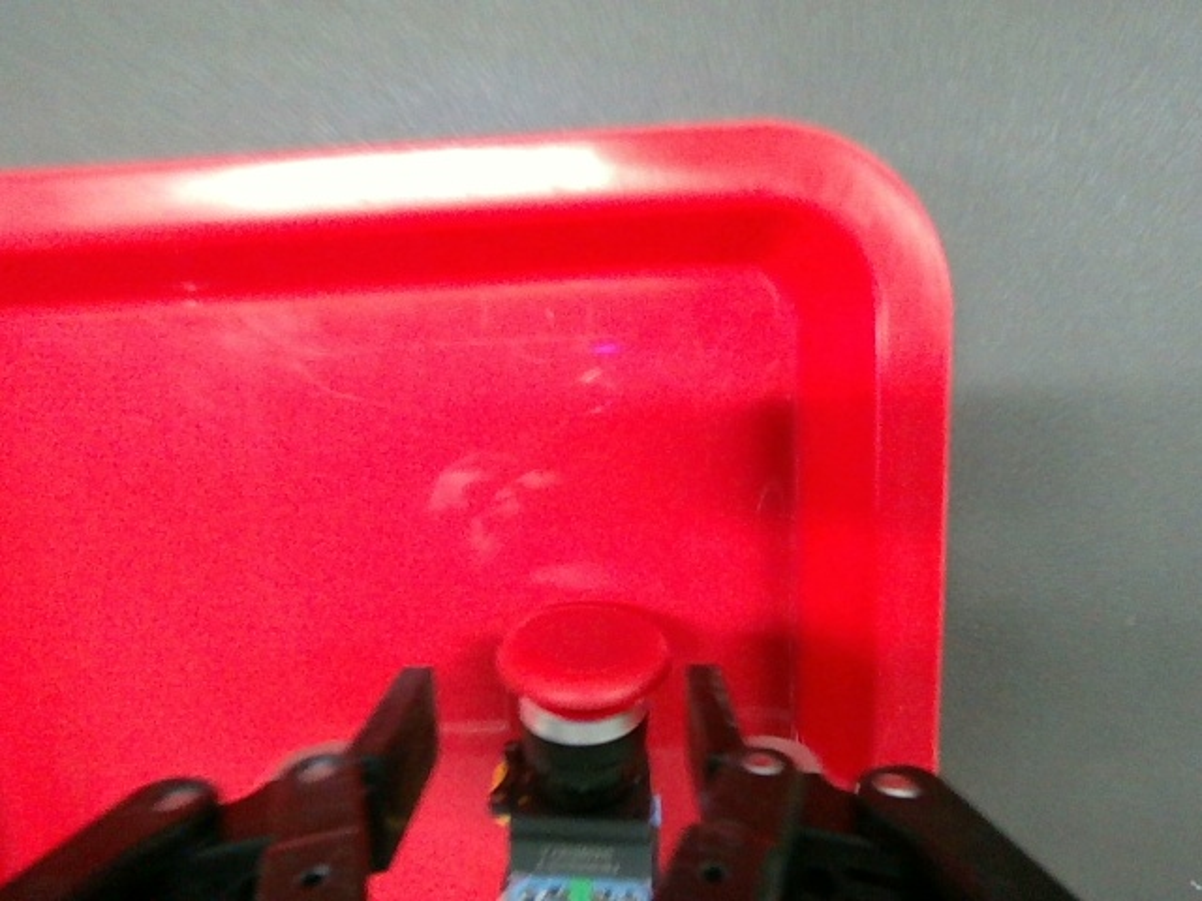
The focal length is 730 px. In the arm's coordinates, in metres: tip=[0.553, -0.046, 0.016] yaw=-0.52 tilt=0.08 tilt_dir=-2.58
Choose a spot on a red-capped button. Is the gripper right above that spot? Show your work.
Red-capped button: at (585, 659)
Where the gripper would land: (561, 733)
Offset right in the picture ≈ 0.006 m
Offset up in the picture ≈ 0.020 m
Picture right, in the arm's axes = (cos(yaw), sin(yaw)) = (cos(-0.52), sin(-0.52)) = (0.868, -0.497)
Picture up, in the arm's axes = (-sin(yaw), cos(yaw)) = (0.497, 0.868)
Move = offset right × picture right + offset up × picture up = 0.006 × (0.868, -0.497) + 0.020 × (0.497, 0.868) = (0.015, 0.014) m
New position = tip + move = (0.553, -0.046) + (0.015, 0.014) = (0.568, -0.032) m
Length of the move = √(0.015² + 0.014²) = 0.021 m
Lined up (within 0.02 m)? 0.021 ≥ 0.02, so no
